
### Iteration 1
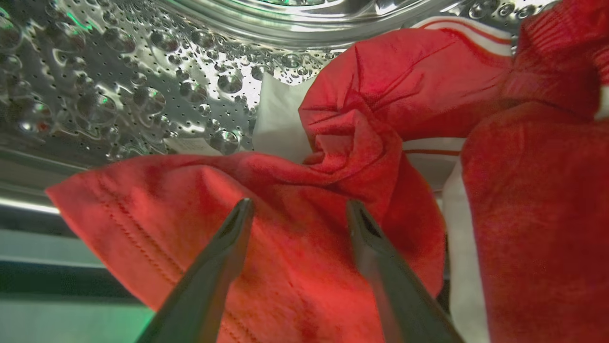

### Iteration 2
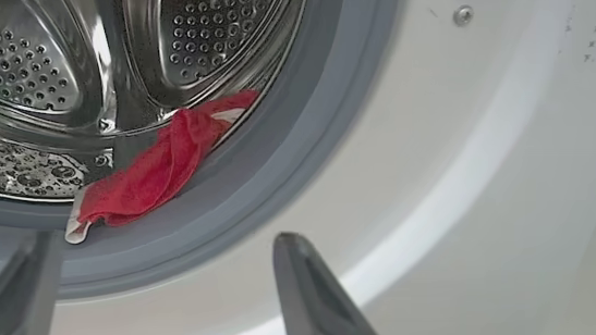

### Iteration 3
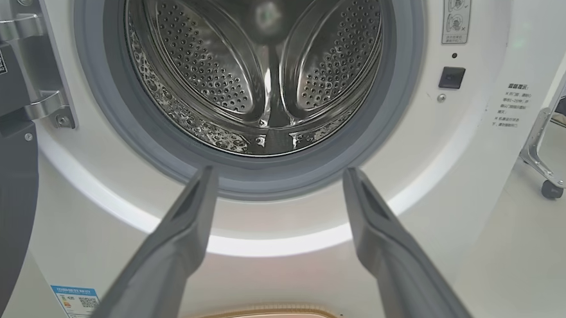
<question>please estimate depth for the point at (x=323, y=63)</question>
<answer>Roughly 67.2 cm.</answer>
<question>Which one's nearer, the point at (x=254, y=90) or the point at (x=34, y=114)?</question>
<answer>The point at (x=34, y=114).</answer>
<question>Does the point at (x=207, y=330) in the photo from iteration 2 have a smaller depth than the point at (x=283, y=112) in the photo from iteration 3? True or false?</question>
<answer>True.</answer>
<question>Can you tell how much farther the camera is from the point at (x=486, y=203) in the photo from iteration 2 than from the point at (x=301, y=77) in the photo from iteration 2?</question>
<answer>Roughly 5.3 cm.</answer>
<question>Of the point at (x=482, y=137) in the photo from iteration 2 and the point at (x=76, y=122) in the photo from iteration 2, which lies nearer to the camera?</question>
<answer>The point at (x=482, y=137) in the photo from iteration 2.</answer>
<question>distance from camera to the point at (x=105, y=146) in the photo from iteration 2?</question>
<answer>Roughly 61.1 cm.</answer>
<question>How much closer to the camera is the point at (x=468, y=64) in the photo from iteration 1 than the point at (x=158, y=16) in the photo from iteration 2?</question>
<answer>40.8 cm.</answer>
